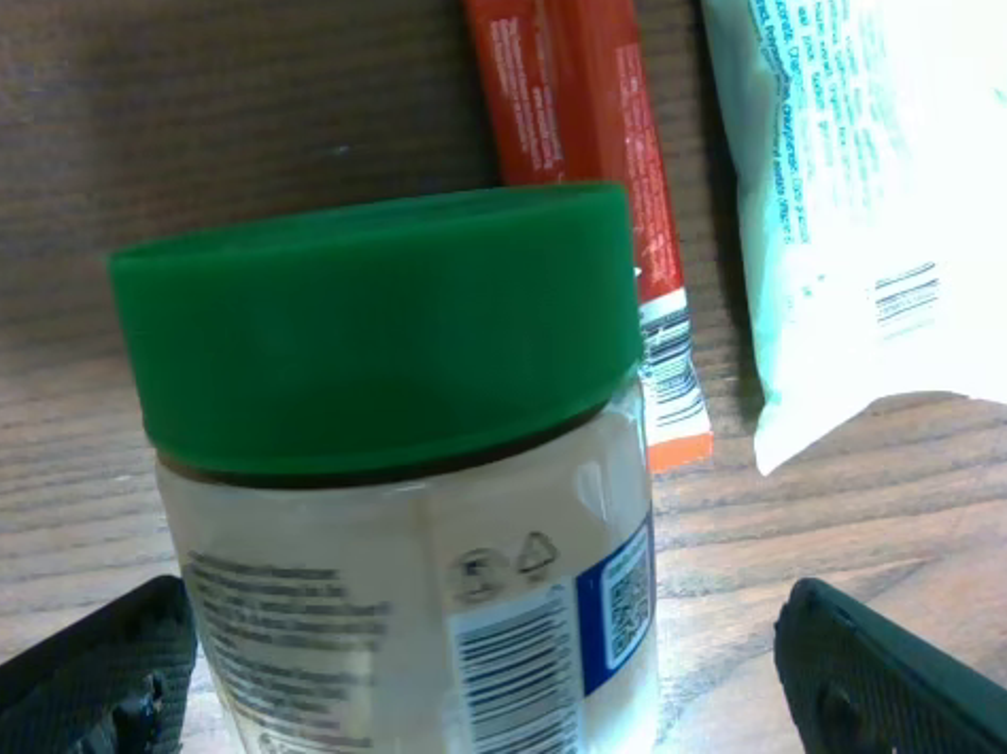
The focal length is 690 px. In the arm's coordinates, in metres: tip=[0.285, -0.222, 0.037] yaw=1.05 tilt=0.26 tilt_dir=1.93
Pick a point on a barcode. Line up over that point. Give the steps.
Barcode: pixel (515, 638)
Spot straight below the gripper: (474, 617)
Gap right in the picture ≈ 0.001 m
Gap up in the picture ≈ 0.012 m, after correcting for the viewing angle (in raw pixels, the point is below the landing spot)
Picture right, in the arm's axes = (cos(yaw), sin(yaw)) = (cos(1.05), sin(1.05)) = (0.498, 0.867)
Picture up, in the arm's axes = (-sin(yaw), cos(yaw)) = (-0.867, 0.498)
Move = gap right · picture right + gap up · picture up = 0.001 · (0.498, 0.867) + 0.012 · (-0.867, 0.498) = (-0.010, 0.007) m
Goal = tip + move = (0.285, -0.222) + (-0.010, 0.007) = (0.275, -0.215) m
Length of the move = √((-0.010)² + 0.007²) = 0.012 m
Lined up already (within 0.02 m)? 0.012 < 0.02, so yes
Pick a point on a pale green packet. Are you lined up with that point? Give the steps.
Pale green packet: pixel (946, 232)
Spot straight below the gripper: (474, 617)
Gap right in the picture ≈ 0.082 m
Gap up in the picture ≈ 0.052 m
Picture right, in the arm's axes = (cos(yaw), sin(yaw)) = (cos(1.05), sin(1.05)) = (0.498, 0.867)
Picture up, in the arm's axes = (-sin(yaw), cos(yaw)) = (-0.867, 0.498)
Move = gap right · picture right + gap up · picture up = 0.082 · (0.498, 0.867) + 0.052 · (-0.867, 0.498) = (-0.004, 0.097) m
Goal = tip + move = (0.285, -0.222) + (-0.004, 0.097) = (0.281, -0.125) m
Length of the move = √((-0.004)² + 0.097²) = 0.097 m
Lined up (within 0.02 m)? 0.097 ≥ 0.02, so no
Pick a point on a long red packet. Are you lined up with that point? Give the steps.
Long red packet: pixel (557, 39)
Spot straight below the gripper: (474, 617)
Gap right in the picture ≈ 0.016 m
Gap up in the picture ≈ 0.080 m
Picture right, in the arm's axes = (cos(yaw), sin(yaw)) = (cos(1.05), sin(1.05)) = (0.498, 0.867)
Picture up, in the arm's axes = (-sin(yaw), cos(yaw)) = (-0.867, 0.498)
Move = gap right · picture right + gap up · picture up = 0.016 · (0.498, 0.867) + 0.080 · (-0.867, 0.498) = (-0.061, 0.054) m
Goal = tip + move = (0.285, -0.222) + (-0.061, 0.054) = (0.224, -0.168) m
Length of the move = √((-0.061)² + 0.054²) = 0.081 m
Lined up (within 0.02 m)? 0.081 ≥ 0.02, so no
